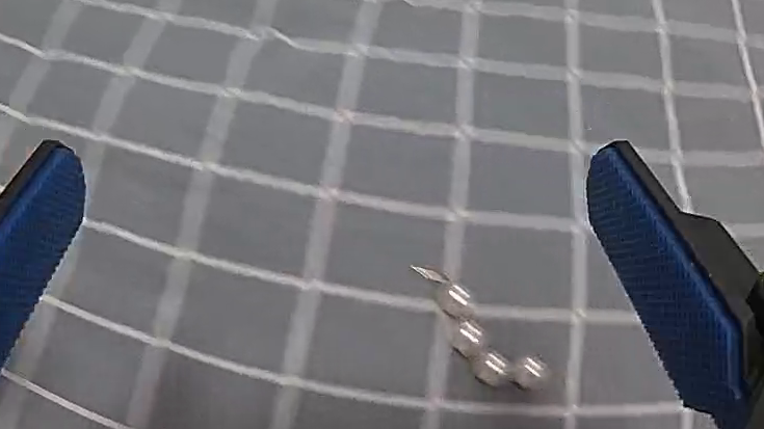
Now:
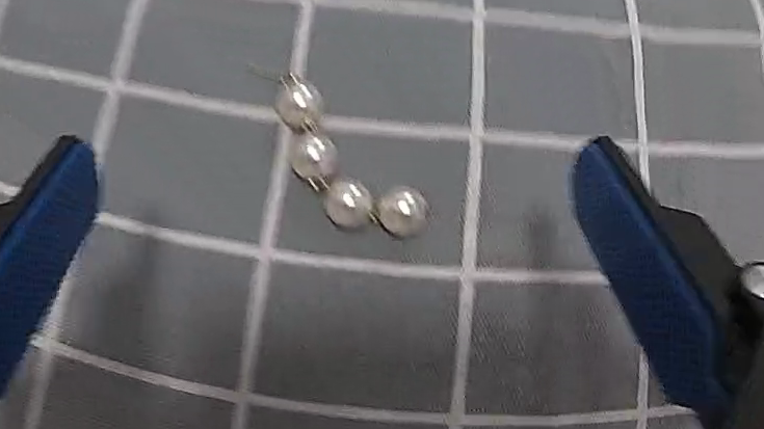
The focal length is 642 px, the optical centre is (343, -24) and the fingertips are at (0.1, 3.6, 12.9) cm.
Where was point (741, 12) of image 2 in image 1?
[763, 208]
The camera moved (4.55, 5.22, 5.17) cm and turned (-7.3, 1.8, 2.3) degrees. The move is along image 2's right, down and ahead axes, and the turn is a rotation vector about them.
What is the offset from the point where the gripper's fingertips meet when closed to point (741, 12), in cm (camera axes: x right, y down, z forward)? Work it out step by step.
Match in image 1: (763, 208)
Lens distortion: too large to triangulate
Depth by eye ≈ 18.5 cm
Right of the camera ≈ 13.3 cm
Down from the camera ≈ 1.2 cm
From the fingertips = (right, down, depth) − fingertips = (13.3, 1.2, 18.5) − (0.1, 3.6, 12.9) = (13.2, -2.4, 5.6) cm
Would closing now pinch that exact spot? no
